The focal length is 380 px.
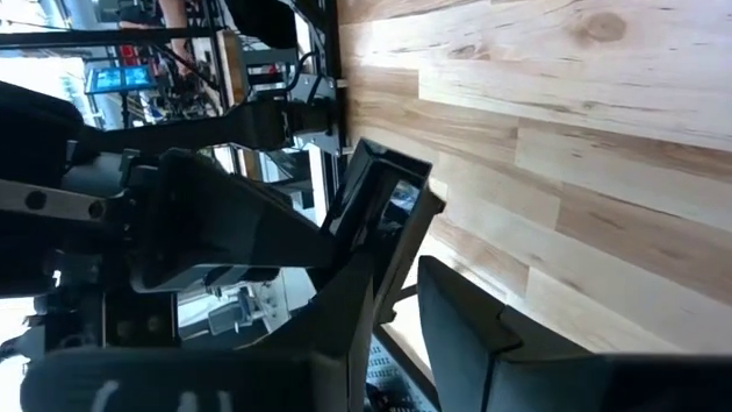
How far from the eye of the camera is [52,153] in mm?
128

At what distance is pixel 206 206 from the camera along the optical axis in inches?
6.40

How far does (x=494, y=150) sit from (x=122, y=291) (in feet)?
1.024

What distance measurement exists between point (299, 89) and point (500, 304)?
66.6cm

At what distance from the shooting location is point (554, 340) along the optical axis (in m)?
0.062

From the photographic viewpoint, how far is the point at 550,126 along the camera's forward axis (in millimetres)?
299

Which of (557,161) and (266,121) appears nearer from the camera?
(557,161)

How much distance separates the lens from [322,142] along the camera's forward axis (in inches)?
26.49

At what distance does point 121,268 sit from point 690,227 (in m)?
0.317

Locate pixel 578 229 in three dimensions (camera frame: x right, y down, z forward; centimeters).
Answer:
(16.9, 1.9, 29.7)

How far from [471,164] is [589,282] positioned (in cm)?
15.5

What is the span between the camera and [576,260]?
304mm

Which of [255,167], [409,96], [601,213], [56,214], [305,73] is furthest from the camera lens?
[255,167]

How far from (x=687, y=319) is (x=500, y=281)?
163mm

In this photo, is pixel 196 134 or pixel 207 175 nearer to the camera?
pixel 207 175

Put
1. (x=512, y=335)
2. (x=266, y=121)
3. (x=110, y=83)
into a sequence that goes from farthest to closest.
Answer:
(x=110, y=83) > (x=266, y=121) > (x=512, y=335)

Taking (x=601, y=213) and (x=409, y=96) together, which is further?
(x=409, y=96)

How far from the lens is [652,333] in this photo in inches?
10.34

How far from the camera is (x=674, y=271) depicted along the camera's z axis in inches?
9.52

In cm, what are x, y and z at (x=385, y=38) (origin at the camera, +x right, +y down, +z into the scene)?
(2.4, -21.0, 47.5)

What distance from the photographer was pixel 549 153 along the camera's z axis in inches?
12.01

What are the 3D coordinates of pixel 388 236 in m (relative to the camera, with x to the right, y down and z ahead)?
(0.008, 0.011, 0.135)

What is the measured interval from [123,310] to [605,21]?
0.330 m
